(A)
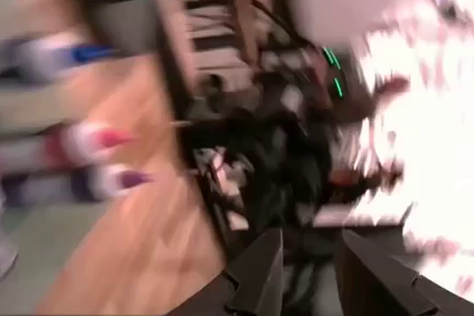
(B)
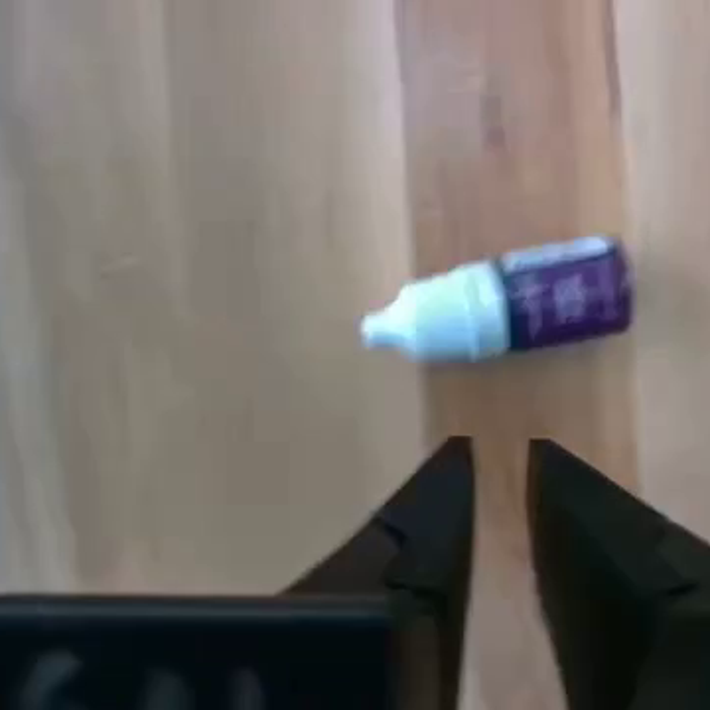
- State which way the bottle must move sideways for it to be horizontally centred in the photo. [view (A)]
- Right.
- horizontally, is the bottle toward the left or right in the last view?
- Right.
